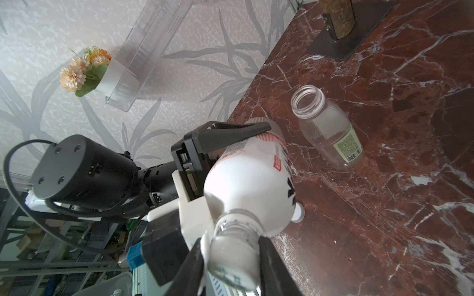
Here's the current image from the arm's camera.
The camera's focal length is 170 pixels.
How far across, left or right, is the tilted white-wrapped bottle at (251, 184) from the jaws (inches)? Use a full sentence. The side offset from the fingertips to the tilted white-wrapped bottle at (251, 184) works out to 0.5 inches to the right.
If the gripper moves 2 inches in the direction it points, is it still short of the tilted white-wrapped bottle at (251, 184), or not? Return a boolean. False
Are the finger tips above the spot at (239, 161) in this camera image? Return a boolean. False.
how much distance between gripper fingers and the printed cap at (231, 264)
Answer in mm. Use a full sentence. The printed cap at (231, 264) lies roughly 21 millimetres from the fingertips.
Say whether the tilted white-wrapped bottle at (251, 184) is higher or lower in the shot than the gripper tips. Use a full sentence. In the shot, the tilted white-wrapped bottle at (251, 184) appears higher than the gripper tips.
